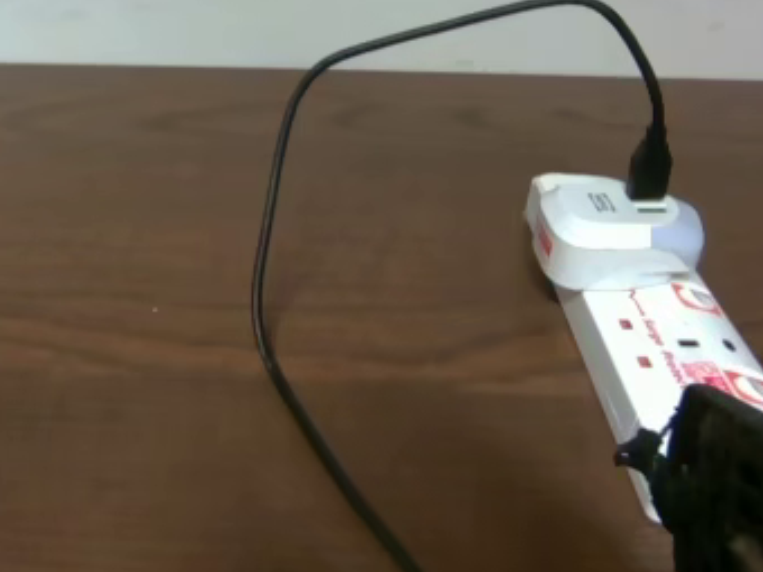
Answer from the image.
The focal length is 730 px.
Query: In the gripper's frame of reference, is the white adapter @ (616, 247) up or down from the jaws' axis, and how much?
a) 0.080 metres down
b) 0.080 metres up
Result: a
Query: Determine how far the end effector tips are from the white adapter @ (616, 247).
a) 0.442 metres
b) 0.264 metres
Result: b
